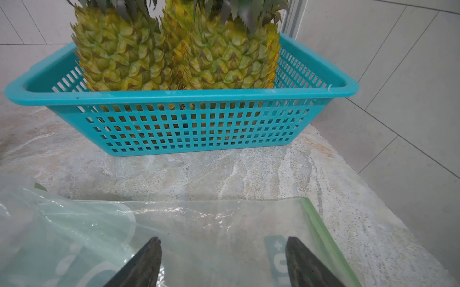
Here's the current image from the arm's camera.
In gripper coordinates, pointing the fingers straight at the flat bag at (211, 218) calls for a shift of 0.014 m to the left and 0.056 m down.
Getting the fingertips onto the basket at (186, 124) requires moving 0.047 m to the left, 0.027 m up and 0.129 m forward.
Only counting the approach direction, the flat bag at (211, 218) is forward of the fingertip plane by 0.069 m.
